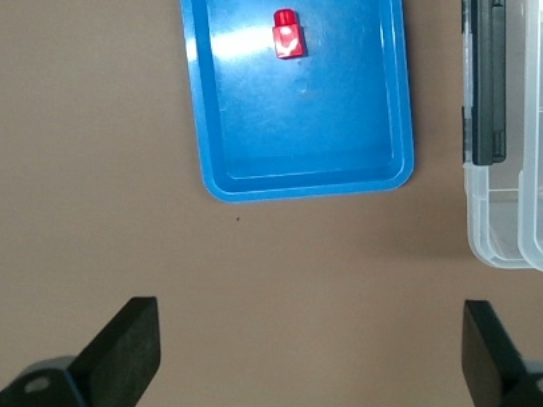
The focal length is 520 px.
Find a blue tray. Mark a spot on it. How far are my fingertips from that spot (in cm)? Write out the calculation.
Where the fingertips would meet: at (310, 330), depth ≈ 16.4 cm
Blue tray: at (314, 123), depth ≈ 65.9 cm
Ahead = object depth − fingertip depth = 65.9 − 16.4 = 49.5 cm
Right of the fingertips ≈ -2.6 cm
Down from the fingertips ≈ -7.7 cm
Distance = √(ahead² + right² + down²) = √(49.5² + (-2.6)² + (-7.7)²) = 50.2 cm
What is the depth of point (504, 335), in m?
0.13
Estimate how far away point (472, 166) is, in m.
0.49
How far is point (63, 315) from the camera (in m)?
0.70
